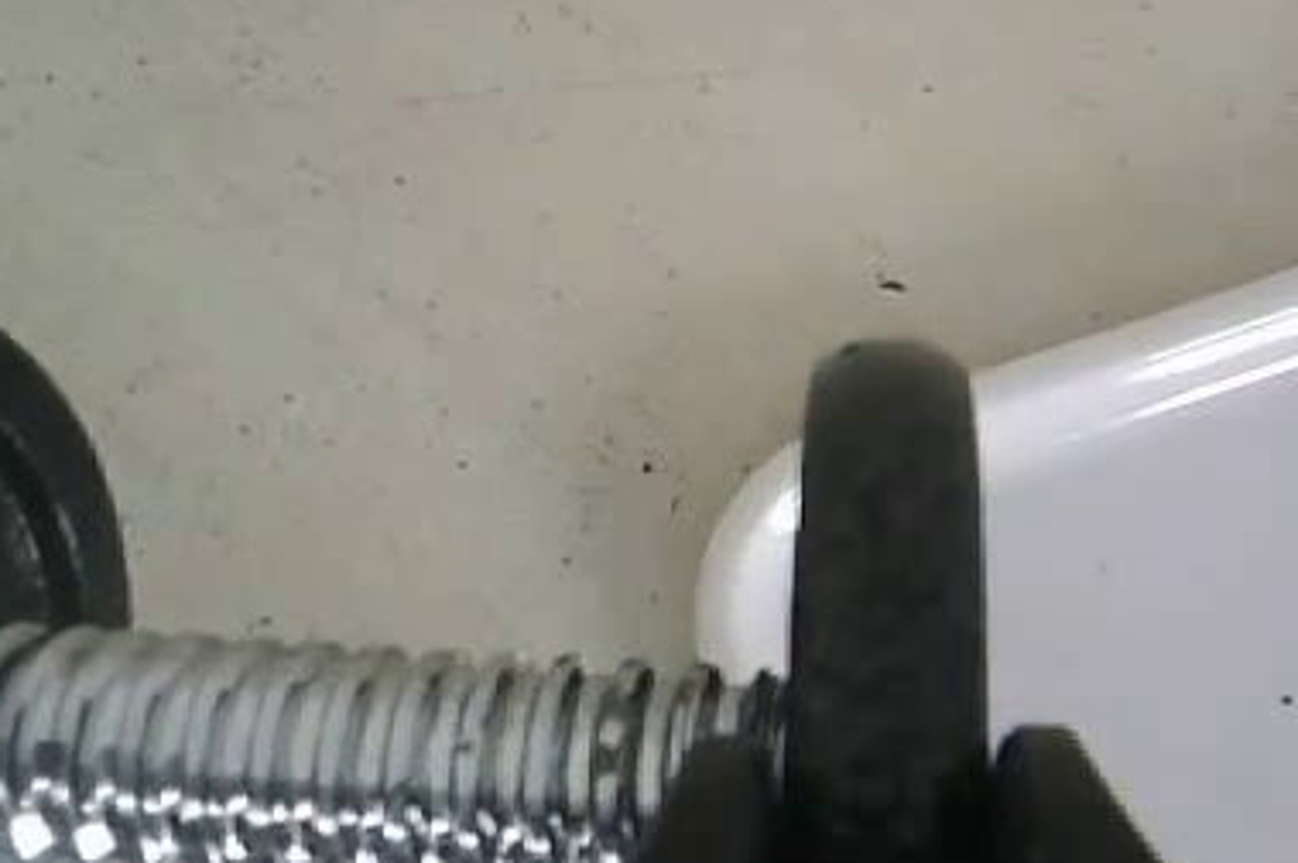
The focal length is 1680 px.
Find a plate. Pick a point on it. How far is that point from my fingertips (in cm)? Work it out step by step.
Where the fingertips would meet: pixel (872, 852), depth ≈ 12.0 cm
Plate: pixel (881, 648), depth ≈ 10.2 cm
Forward = object depth − fingertip depth = 10.2 − 12.0 = -1.8 cm
Right of the fingertips ≈ 0.1 cm
Down from the fingertips ≈ -1.7 cm
Total distance = √(forward² + right² + down²) = √((-1.8)² + 0.1² + (-1.7)²) = 2.5 cm
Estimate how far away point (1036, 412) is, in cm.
28.0
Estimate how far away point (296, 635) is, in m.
0.263
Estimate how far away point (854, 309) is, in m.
0.280
